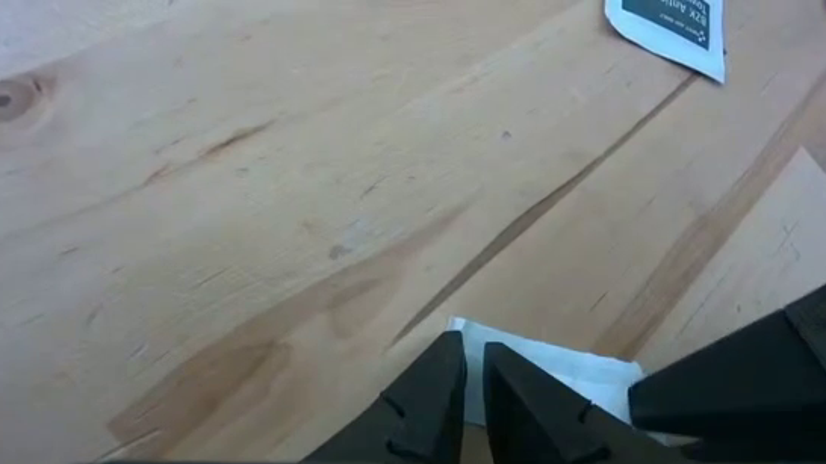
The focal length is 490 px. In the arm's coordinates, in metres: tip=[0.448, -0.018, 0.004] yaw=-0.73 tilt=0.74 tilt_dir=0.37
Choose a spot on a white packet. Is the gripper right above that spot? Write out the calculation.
White packet: pixel (675, 27)
Where the gripper would land: (464, 361)
Gap right in the picture ≈ 0.079 m
Gap up in the picture ≈ 0.114 m
Picture right, in the arm's axes = (cos(yaw), sin(yaw)) = (cos(-0.73), sin(-0.73)) = (0.745, -0.667)
Picture up, in the arm's axes = (-sin(yaw), cos(yaw)) = (0.667, 0.745)
Move = gap right × picture right + gap up × picture up = 0.079 × (0.745, -0.667) + 0.114 × (0.667, 0.745) = (0.135, 0.032) m
Target = tip + move = (0.448, -0.018) + (0.135, 0.032) = (0.583, 0.014) m
Length of the move = √(0.135² + 0.032²) = 0.139 m
Lined up (within 0.02 m)? 0.139 ≥ 0.02, so no
